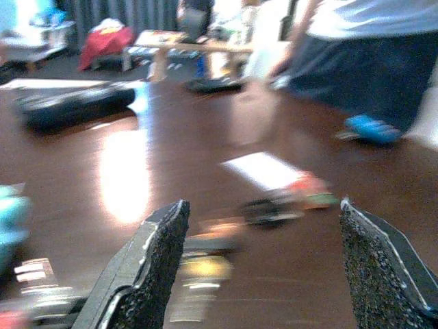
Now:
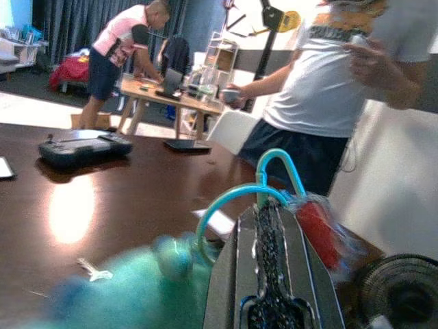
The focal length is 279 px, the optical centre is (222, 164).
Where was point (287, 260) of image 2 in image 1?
on the gripper
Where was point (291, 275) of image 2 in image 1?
on the gripper
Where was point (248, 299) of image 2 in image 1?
on the gripper
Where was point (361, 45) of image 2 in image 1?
out of view
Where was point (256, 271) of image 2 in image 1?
on the gripper
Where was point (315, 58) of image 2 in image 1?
out of view
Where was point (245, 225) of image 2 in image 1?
on the gripper
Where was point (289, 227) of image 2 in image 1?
on the gripper
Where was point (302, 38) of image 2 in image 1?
out of view
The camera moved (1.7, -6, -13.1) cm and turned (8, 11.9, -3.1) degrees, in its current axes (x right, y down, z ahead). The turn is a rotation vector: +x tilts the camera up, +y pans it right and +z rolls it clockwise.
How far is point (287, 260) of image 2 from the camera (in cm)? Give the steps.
Same point in image 1: it moves with the camera, so can't triangulate
Depth ≈ 7.9 cm
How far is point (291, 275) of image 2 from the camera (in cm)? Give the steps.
Same point in image 1: it moves with the camera, so can't triangulate
Depth ≈ 7.4 cm
